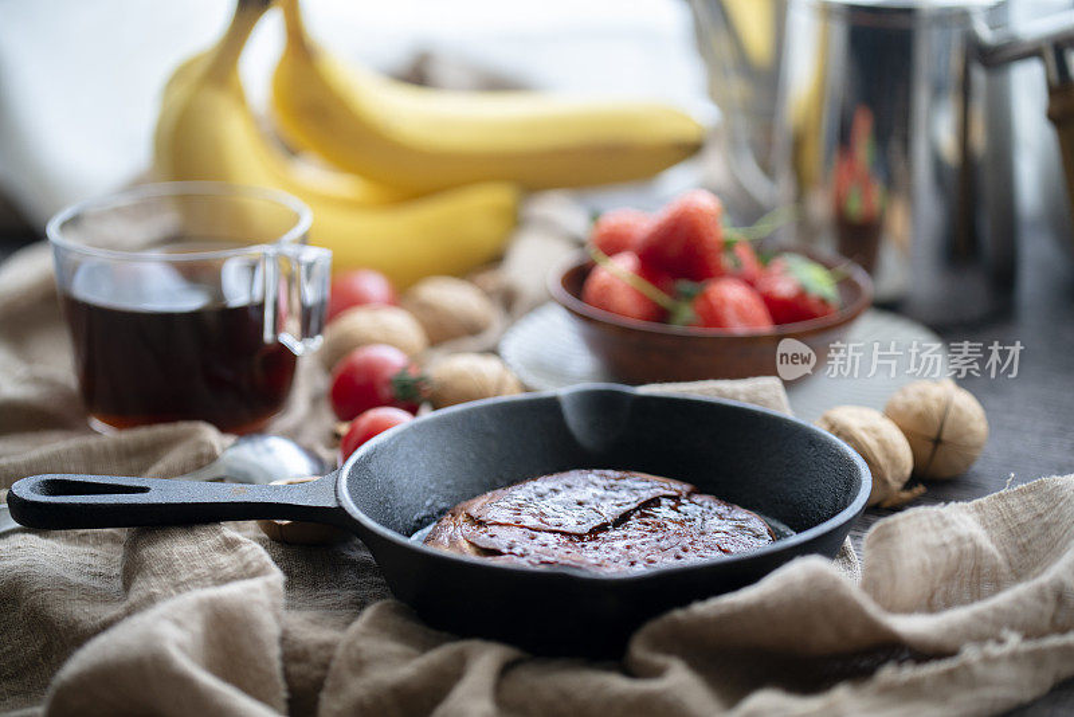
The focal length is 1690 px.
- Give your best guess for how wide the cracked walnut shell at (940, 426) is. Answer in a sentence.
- To grasp the cracked walnut shell at (940, 426), the gripper must open about 3.5cm.
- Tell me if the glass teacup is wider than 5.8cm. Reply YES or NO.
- YES.
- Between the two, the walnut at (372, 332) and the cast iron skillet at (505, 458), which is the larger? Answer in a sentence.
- For the walnut at (372, 332) versus the cast iron skillet at (505, 458), the larger object is the cast iron skillet.
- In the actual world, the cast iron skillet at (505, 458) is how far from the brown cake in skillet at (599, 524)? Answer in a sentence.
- Taking depth into account, the cast iron skillet at (505, 458) and the brown cake in skillet at (599, 524) are 5.9cm apart.
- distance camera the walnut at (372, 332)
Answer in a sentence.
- The camera is separated from the walnut at (372, 332) by 68.4cm.
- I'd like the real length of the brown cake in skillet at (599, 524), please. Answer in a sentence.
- Along its longest axis, the brown cake in skillet at (599, 524) measures 9.7cm.
